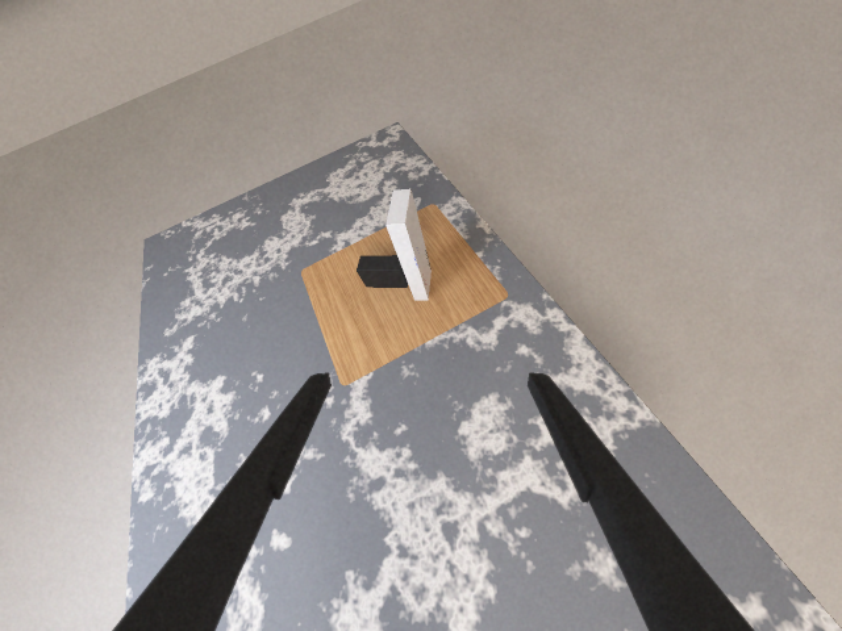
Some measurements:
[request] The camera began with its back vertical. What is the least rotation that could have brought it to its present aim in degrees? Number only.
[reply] 60
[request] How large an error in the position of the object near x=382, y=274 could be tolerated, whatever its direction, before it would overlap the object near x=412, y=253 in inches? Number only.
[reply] 0.7
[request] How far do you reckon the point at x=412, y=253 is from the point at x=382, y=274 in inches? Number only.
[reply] 5.2
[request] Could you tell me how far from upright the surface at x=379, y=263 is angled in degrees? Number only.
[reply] 88
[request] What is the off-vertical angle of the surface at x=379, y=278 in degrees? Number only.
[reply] 0
